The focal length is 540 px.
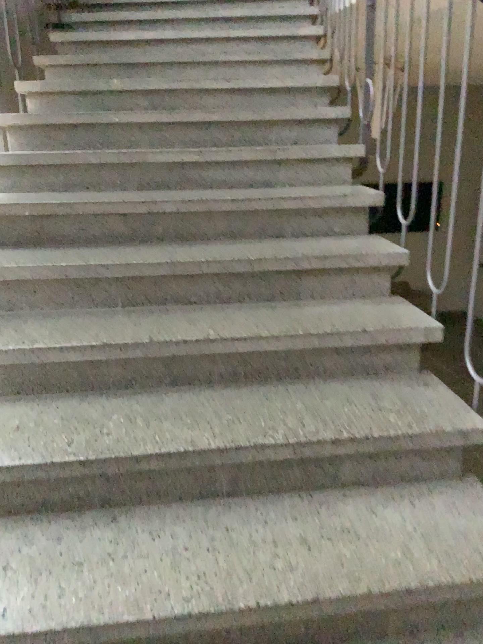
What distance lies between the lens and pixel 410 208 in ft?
6.03

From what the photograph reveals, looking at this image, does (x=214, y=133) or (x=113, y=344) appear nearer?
(x=113, y=344)

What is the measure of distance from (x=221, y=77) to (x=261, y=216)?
128 centimetres

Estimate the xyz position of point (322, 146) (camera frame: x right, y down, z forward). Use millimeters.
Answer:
(346, -718, 2279)

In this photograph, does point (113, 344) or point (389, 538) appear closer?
point (389, 538)

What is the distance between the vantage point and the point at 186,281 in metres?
1.75

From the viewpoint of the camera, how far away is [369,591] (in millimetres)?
1057

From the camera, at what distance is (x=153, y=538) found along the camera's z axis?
1186 mm

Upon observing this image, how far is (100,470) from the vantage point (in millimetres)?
1250

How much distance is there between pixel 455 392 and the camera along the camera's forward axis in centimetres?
150

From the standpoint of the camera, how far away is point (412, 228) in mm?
1851

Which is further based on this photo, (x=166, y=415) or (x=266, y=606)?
(x=166, y=415)

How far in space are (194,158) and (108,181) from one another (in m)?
0.36

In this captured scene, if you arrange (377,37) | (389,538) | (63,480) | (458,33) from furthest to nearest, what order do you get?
(377,37), (458,33), (63,480), (389,538)

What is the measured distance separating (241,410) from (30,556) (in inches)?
23.4

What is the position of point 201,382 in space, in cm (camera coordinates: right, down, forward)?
(-11, 19, 155)

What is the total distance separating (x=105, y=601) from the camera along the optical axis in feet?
3.34

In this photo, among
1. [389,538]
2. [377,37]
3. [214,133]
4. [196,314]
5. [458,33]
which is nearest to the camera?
[389,538]

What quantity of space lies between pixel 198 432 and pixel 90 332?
478mm

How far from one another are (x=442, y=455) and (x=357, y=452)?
0.22 m

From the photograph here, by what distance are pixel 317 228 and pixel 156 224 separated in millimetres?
599

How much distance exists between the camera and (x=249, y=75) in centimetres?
290

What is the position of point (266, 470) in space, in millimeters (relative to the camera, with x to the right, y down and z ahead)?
(63, 377, 1299)
